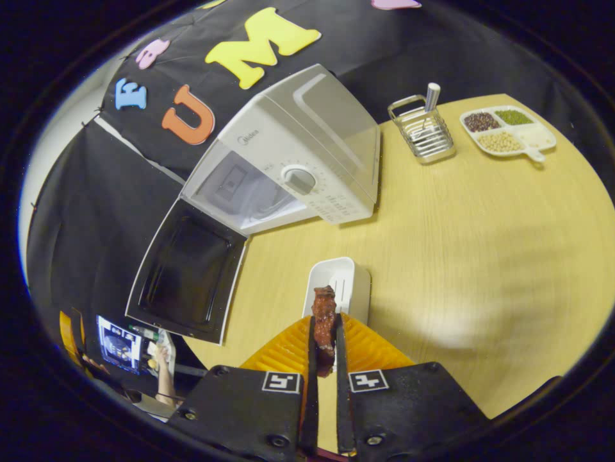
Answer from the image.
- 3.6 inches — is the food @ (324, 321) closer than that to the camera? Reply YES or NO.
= NO.
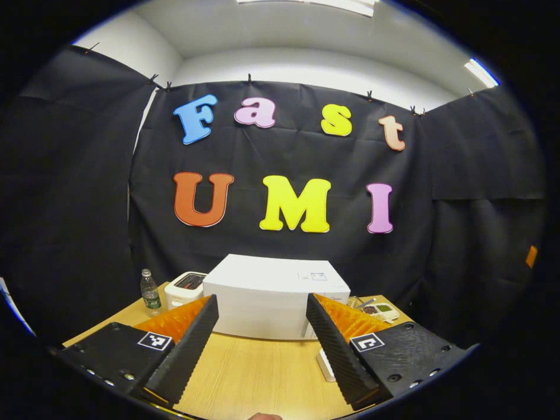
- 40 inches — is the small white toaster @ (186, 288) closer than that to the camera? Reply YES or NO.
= YES.
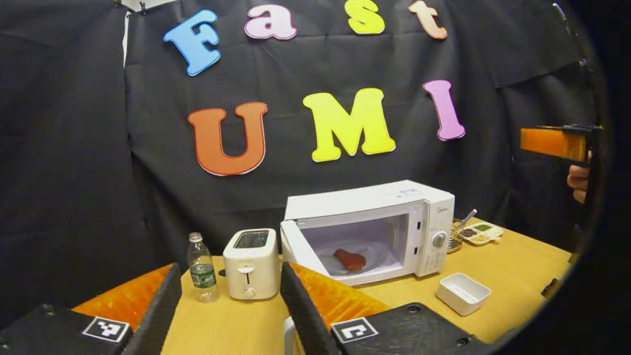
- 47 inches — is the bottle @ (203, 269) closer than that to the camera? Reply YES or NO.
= YES.
